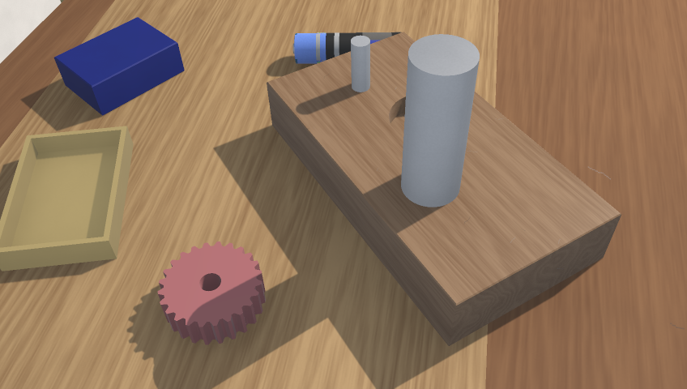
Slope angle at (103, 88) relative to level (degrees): 90
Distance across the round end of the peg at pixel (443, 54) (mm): 26
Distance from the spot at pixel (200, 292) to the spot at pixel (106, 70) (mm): 165
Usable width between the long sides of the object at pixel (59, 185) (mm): 47
